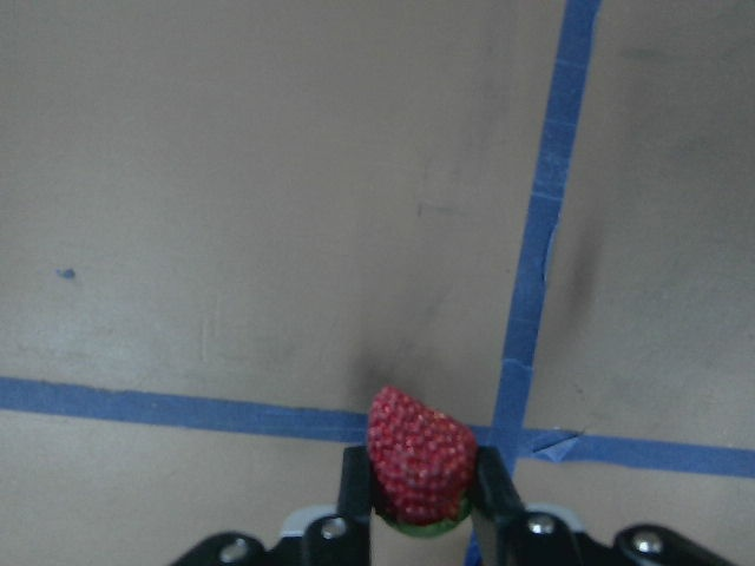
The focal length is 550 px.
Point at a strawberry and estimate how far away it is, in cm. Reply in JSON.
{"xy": [422, 451], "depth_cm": 14.2}
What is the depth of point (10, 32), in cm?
14.0
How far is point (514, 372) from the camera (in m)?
0.167
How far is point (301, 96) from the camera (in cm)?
14.9
